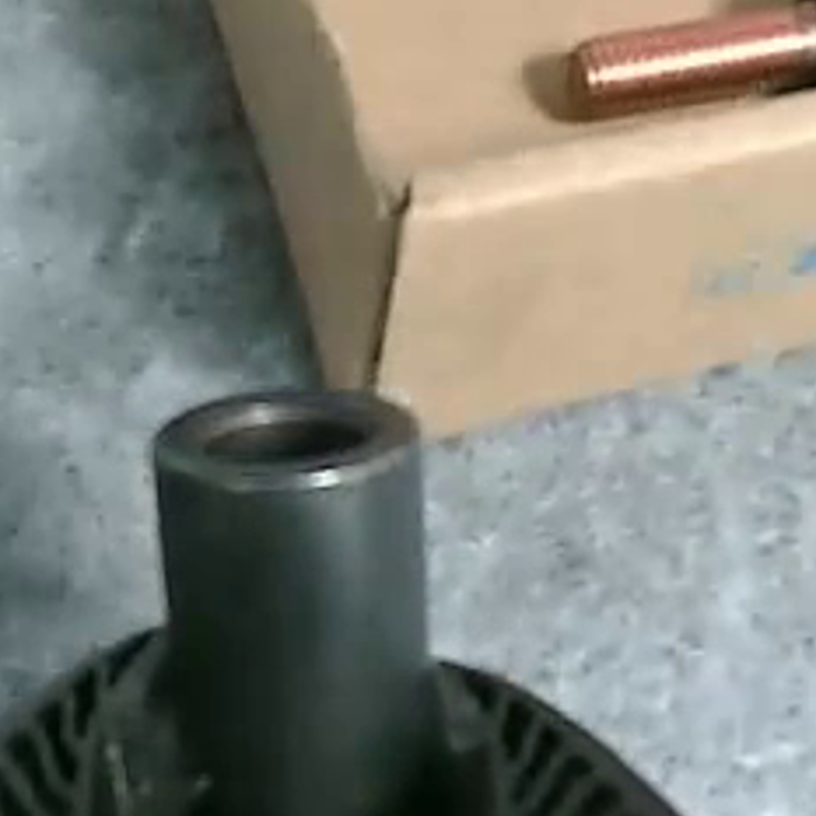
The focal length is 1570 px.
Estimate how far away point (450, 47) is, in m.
0.197
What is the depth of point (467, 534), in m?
0.169
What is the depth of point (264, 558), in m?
0.105
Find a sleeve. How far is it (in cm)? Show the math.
Pixel: (295, 600)
Endpoints: (166, 673), (428, 654)
Size in pixels = √((428 - 166)² + (673 - 654)²) = 263 px
True size ≈ 1.9 cm
Distance = focal length × true size / size in pixels = 1570 × 1.9 / 263 = 11.3 cm
